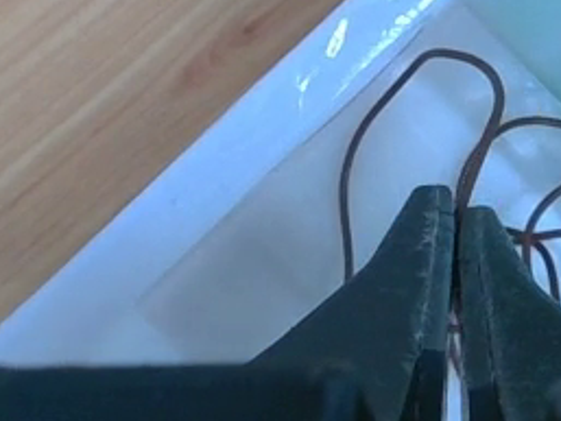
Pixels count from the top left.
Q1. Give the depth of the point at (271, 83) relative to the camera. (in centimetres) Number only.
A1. 13.7

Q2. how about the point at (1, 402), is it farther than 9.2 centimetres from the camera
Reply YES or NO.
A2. NO

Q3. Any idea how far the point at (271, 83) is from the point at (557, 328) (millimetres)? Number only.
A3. 61

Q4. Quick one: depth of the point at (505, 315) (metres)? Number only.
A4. 0.095

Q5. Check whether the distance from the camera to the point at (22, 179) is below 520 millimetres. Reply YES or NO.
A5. YES

